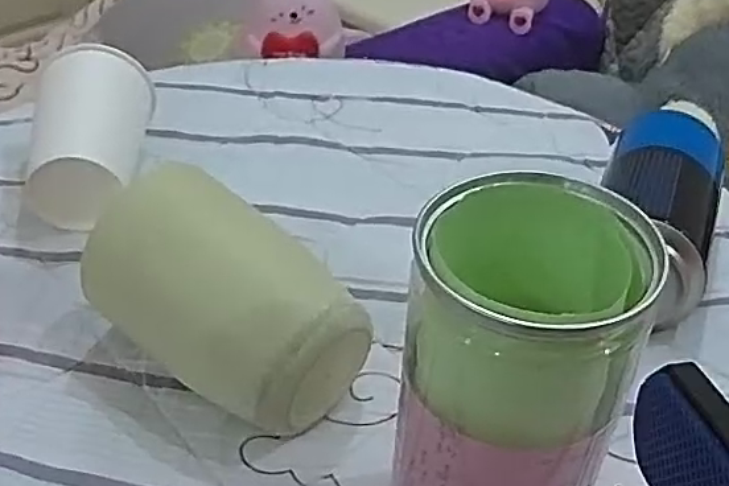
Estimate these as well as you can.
<question>With respect to the white paper cup at pixel (87, 134), is the pale yellow-green cup at pixel (227, 312) on the right or the left as seen in the photo?</question>
<answer>Right.</answer>
<question>Using the white paper cup at pixel (87, 134) as the anchor, which vertical direction in the image is the pale yellow-green cup at pixel (227, 312)? Answer up or down.</question>
<answer>Down.</answer>
<question>If the gripper fingers can only open to 3.7 centimetres, is the white paper cup at pixel (87, 134) narrow enough to fit between them?</question>
<answer>Nope.</answer>
